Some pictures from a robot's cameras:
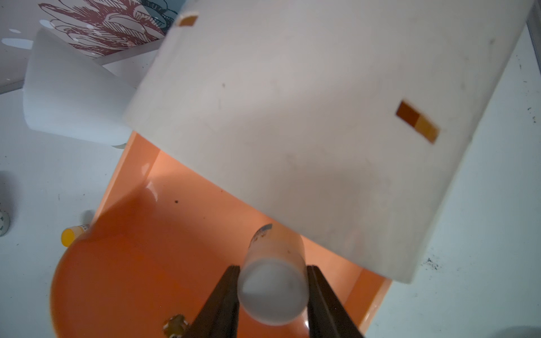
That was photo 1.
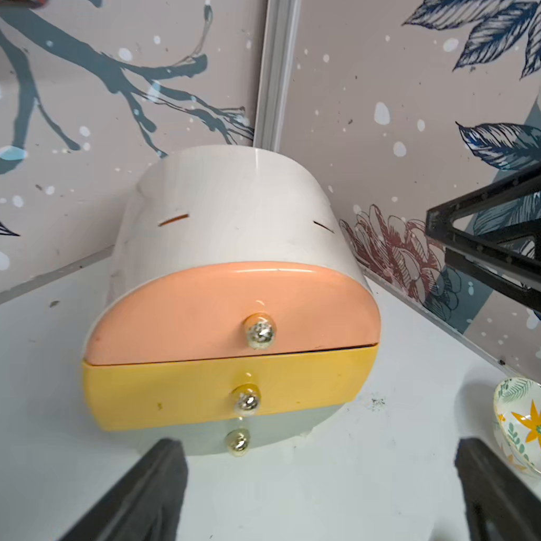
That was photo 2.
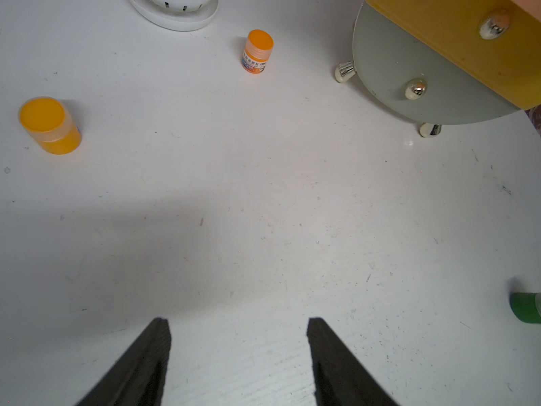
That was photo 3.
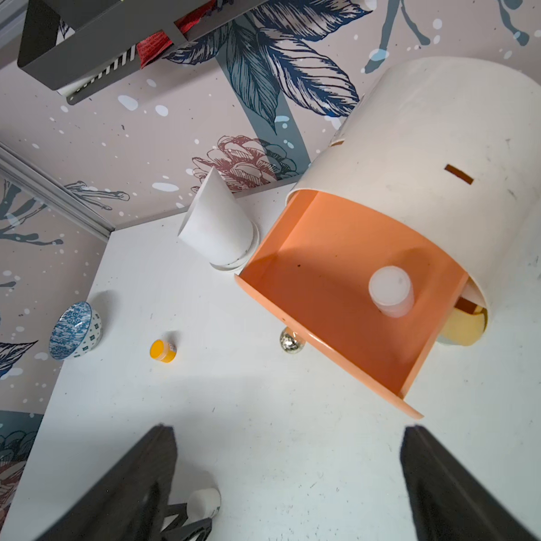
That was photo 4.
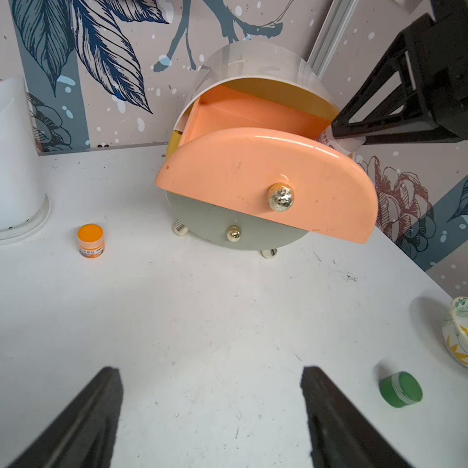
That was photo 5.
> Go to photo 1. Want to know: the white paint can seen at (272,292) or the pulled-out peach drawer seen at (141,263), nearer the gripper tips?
the white paint can
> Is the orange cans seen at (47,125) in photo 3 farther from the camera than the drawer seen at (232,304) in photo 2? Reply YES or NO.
NO
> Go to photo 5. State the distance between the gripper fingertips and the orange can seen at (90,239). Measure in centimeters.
30.6 cm
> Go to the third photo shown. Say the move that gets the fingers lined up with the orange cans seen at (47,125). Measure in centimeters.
left by 15.2 cm / up by 5.4 cm
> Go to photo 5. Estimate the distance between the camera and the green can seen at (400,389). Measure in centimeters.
32.7 cm
